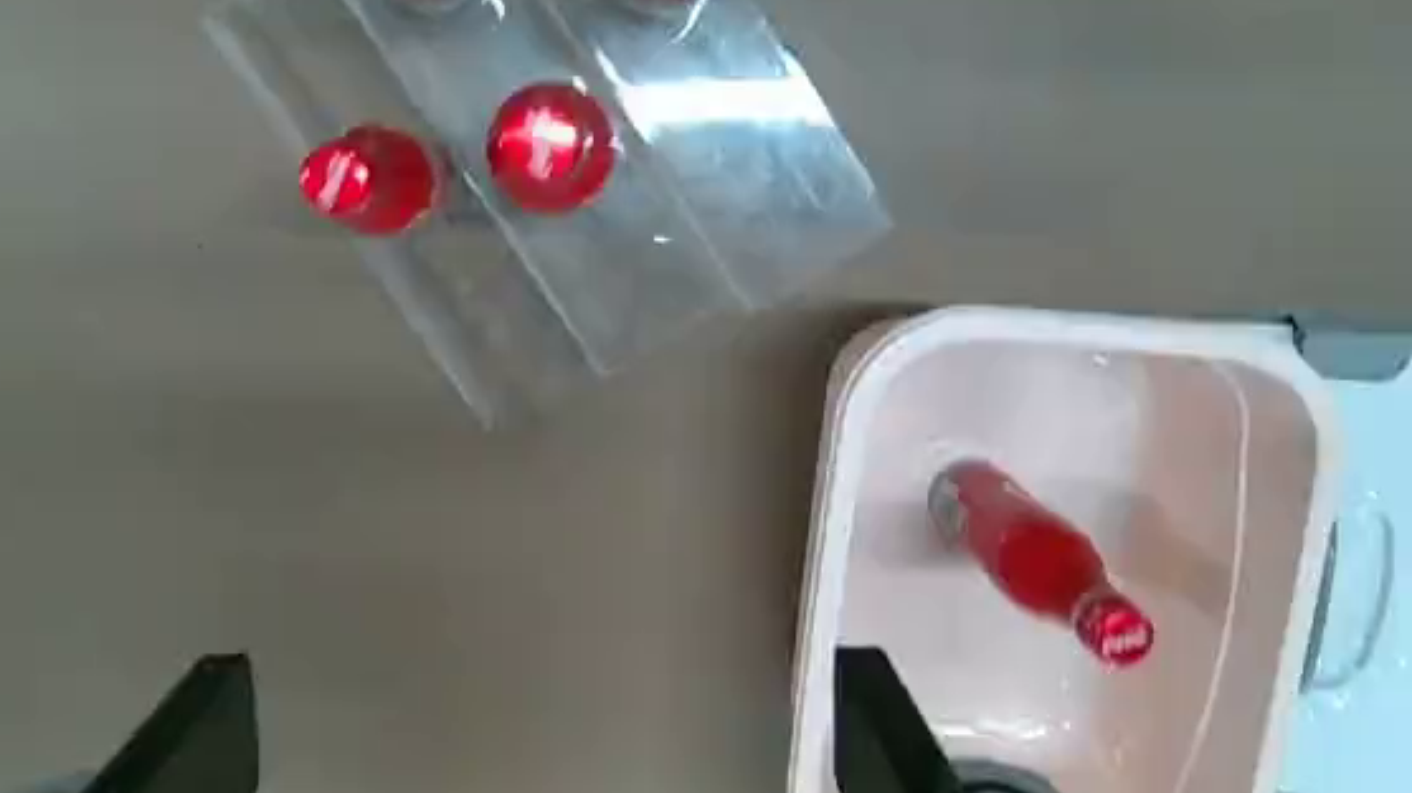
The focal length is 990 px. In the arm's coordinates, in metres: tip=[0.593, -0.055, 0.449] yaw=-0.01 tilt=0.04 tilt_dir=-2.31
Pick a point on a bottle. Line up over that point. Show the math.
Bottle: at (1033, 558)
Where the gripper would land: (612, 300)
Error right in the picture ≈ 0.212 m
Error up in the picture ≈ -0.117 m
Picture right, in the arm's axes = (cos(yaw), sin(yaw)) = (cos(-0.01), sin(-0.01)) = (1.000, -0.010)
Picture up, in the arm's axes = (-sin(yaw), cos(yaw)) = (0.010, 1.000)
Move = error right × picture right + error up × picture up = 0.212 × (1.000, -0.010) + (-0.117) × (0.010, 1.000) = (0.211, -0.119) m
New position = tip + move = (0.593, -0.055) + (0.211, -0.119) = (0.804, -0.174) m
Length of the move = √(0.211² + (-0.119)²) = 0.242 m
Lined up before the move (within 0.02 m)? 0.242 ≥ 0.02, so no
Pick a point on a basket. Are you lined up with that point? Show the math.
Basket: at (822, 591)
Where the gripper would land: (612, 300)
Error right in the picture ≈ 0.103 m
Error up in the picture ≈ -0.124 m
Picture right, in the arm's axes = (cos(yaw), sin(yaw)) = (cos(-0.01), sin(-0.01)) = (1.000, -0.010)
Picture up, in the arm's axes = (-sin(yaw), cos(yaw)) = (0.010, 1.000)
Move = error right × picture right + error up × picture up = 0.103 × (1.000, -0.010) + (-0.124) × (0.010, 1.000) = (0.102, -0.125) m
New position = tip + move = (0.593, -0.055) + (0.102, -0.125) = (0.695, -0.180) m
Length of the move = √(0.102² + (-0.125)²) = 0.161 m
Lined up (within 0.02 m)? 0.161 ≥ 0.02, so no
